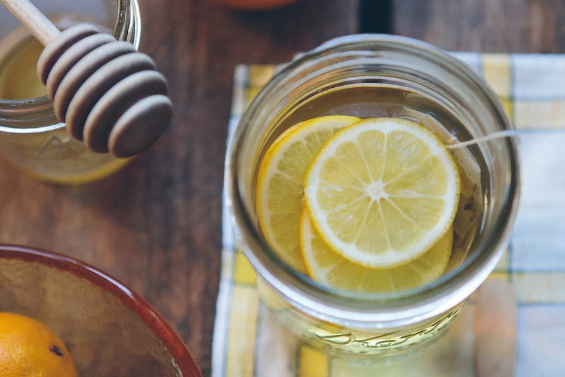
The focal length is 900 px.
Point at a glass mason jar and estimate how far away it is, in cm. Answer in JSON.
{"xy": [379, 95], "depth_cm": 30.5}
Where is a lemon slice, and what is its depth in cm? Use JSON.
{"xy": [383, 191], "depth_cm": 28.4}
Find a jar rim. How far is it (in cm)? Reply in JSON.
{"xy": [379, 301], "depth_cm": 25.3}
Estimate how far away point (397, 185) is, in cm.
28.5
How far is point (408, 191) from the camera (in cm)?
28.3
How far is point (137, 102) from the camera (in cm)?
30.2
